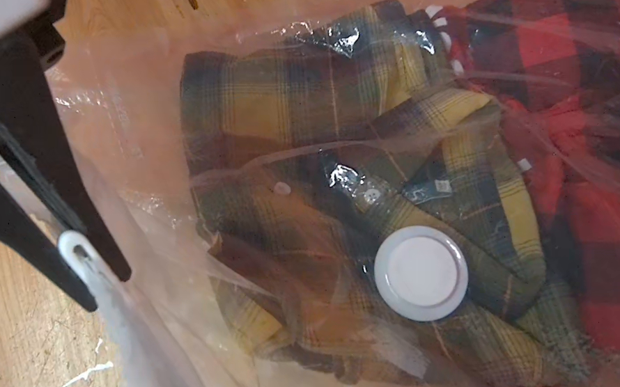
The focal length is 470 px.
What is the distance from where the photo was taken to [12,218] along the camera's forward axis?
127 mm

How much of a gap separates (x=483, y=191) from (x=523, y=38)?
0.448 feet

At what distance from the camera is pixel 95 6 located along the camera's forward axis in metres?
0.494

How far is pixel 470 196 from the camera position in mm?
334

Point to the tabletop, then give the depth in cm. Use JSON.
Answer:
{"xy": [53, 371], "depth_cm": 33.0}

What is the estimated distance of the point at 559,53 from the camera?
387 millimetres

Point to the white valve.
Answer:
[422, 273]

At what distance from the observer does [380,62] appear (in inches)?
15.78

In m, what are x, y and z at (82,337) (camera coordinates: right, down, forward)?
(-0.179, 0.105, 0.343)

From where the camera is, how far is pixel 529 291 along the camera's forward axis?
324 millimetres

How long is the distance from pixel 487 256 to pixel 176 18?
1.220 feet

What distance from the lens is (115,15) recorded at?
1.605ft

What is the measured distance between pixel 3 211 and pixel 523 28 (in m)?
0.399

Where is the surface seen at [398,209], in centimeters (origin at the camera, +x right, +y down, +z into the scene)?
(5.8, 1.1, 33.6)

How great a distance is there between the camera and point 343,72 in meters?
0.402

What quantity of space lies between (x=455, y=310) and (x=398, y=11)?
10.47 inches
